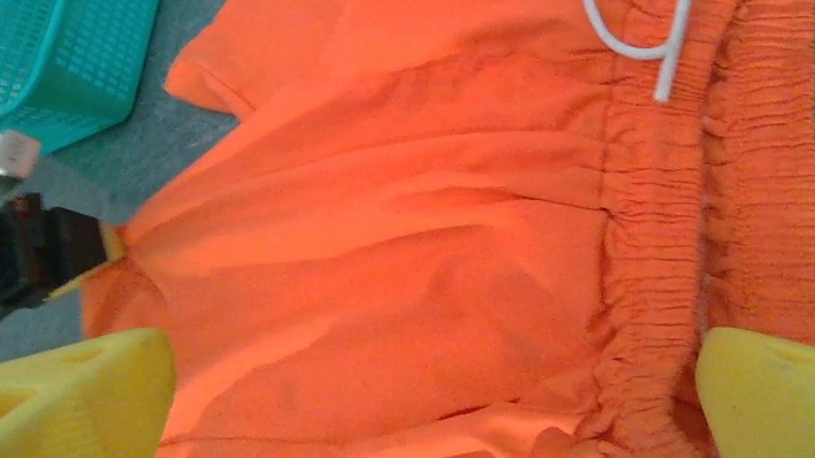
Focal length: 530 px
The shorts at pixel 443,215 is fixed in place; which horizontal direction should the waistband at pixel 671,229 be shifted to reach it? Left
Will moving the gripper forward by 12 centimetres overshoot the shorts at pixel 443,215 at the fingertips? True or false? False
Does a forward translation of 6 centimetres carry the gripper's fingertips past the point level with the waistband at pixel 671,229? True or false? False
